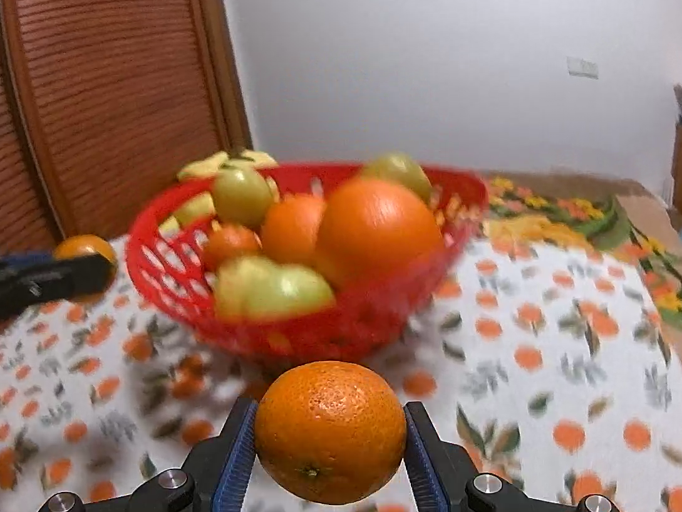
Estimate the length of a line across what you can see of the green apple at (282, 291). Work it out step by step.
Physical size ≈ 4.6 cm
Opposite edges: (245, 299), (327, 283)
Size in pixels = √((327 − 245)² + (299 − 283)²) = 84 px
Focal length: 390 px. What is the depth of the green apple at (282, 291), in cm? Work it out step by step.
Depth = focal length × physical size ÷ size in pixels = 390 × 4.6 ÷ 84 = 21.4 cm
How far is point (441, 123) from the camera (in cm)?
186.3
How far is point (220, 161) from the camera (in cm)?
112.0
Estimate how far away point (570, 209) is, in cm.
100.1
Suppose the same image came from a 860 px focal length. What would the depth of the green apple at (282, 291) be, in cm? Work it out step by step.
Depth = focal length × physical size ÷ size in pixels = 860 × 4.6 ÷ 84 = 47.1 cm
